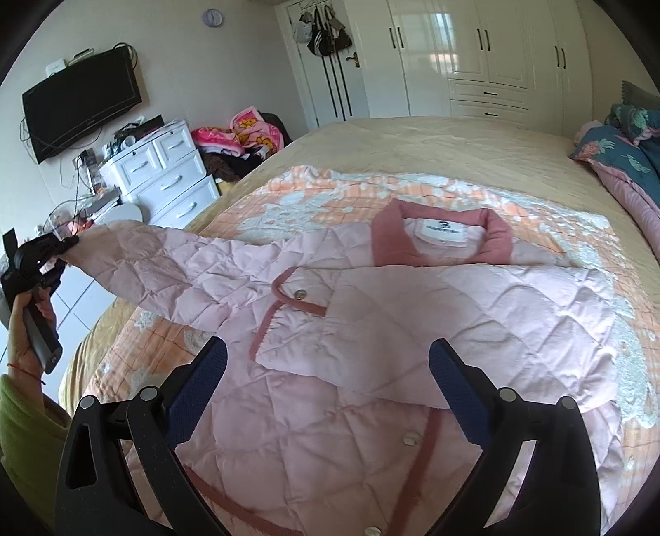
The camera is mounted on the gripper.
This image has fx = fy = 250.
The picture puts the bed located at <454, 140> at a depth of 32.4 inches.
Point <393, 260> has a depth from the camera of 13.5 inches.
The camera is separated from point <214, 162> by 54.1 inches.
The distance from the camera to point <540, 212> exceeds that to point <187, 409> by 12.8 inches.
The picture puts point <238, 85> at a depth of 71.0 inches.
